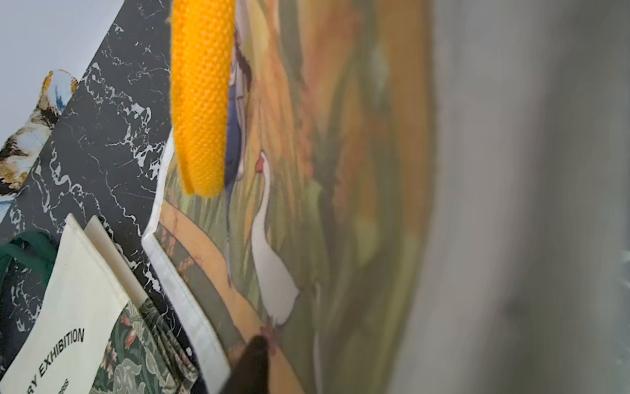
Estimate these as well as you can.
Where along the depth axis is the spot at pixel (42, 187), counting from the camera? About 0.51 m.
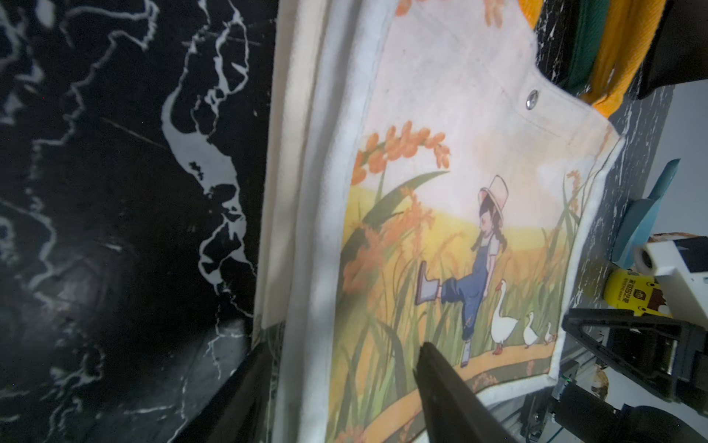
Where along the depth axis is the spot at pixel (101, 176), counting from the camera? About 0.08 m.
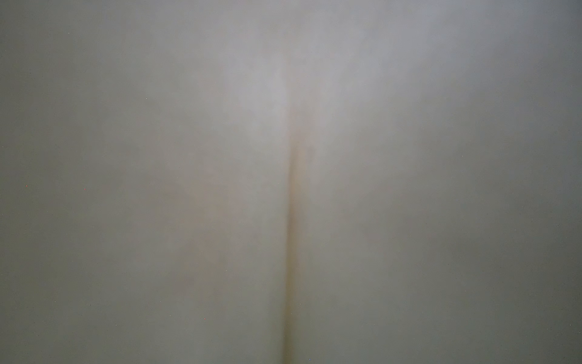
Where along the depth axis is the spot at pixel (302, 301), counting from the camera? About 0.04 m.
